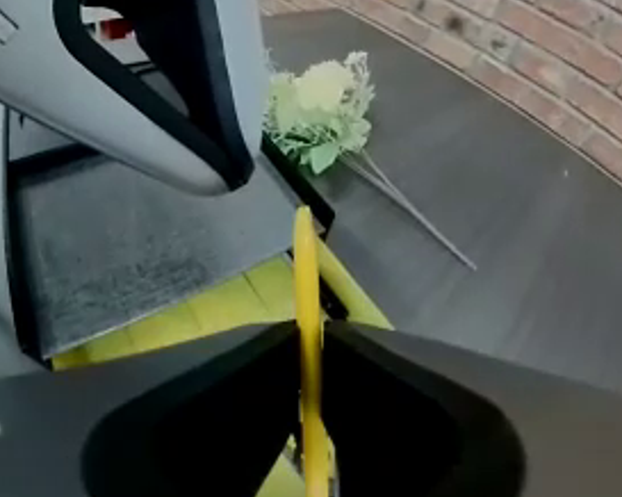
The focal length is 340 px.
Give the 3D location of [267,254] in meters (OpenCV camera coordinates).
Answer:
(-0.029, 0.004, 0.235)

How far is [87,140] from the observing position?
0.088 meters

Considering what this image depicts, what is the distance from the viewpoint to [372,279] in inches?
12.40

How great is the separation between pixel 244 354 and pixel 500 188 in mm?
436

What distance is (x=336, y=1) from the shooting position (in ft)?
2.335

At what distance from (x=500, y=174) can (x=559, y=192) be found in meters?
0.104

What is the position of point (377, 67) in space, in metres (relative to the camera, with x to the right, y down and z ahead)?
(0.120, -0.320, 0.551)

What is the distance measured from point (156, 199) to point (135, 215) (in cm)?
1.9

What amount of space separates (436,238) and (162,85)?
12.34 inches

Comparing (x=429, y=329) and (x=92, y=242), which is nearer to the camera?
(x=92, y=242)

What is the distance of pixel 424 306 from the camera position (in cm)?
30.8

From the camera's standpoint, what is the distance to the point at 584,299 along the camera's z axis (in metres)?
0.337

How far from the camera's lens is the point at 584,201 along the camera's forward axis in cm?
43.8

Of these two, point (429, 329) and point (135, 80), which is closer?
point (135, 80)

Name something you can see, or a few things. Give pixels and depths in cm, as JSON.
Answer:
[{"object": "thin yellow strip", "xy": [306, 333], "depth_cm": 12.1}, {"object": "closed point", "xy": [233, 174], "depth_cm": 12.4}]

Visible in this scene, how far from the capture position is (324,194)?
1.184 feet

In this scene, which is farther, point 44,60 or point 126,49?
point 126,49

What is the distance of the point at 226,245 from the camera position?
23.2 cm
